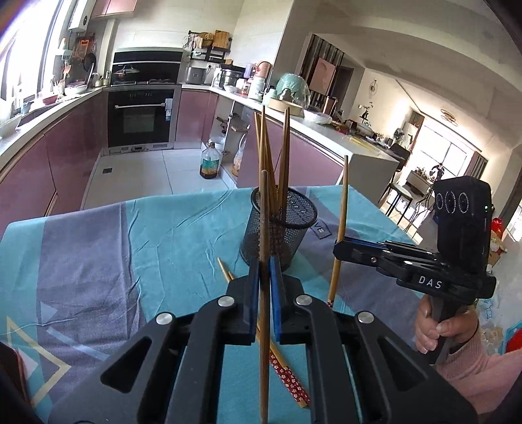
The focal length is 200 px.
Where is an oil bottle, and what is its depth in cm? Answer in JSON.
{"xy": [209, 163], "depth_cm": 174.7}
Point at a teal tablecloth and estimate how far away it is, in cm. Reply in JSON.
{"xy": [170, 248], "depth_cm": 24.9}
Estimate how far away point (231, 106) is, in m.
1.611
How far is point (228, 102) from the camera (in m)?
1.655
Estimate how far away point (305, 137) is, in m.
0.900
